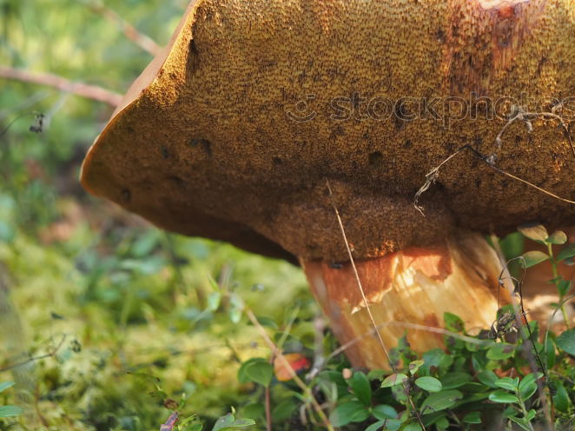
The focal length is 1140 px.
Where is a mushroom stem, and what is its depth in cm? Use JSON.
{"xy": [408, 296], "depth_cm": 27.9}
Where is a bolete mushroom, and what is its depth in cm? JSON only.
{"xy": [452, 79], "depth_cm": 24.6}
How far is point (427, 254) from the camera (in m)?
0.284
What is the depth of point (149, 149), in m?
0.263
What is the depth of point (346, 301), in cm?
28.4
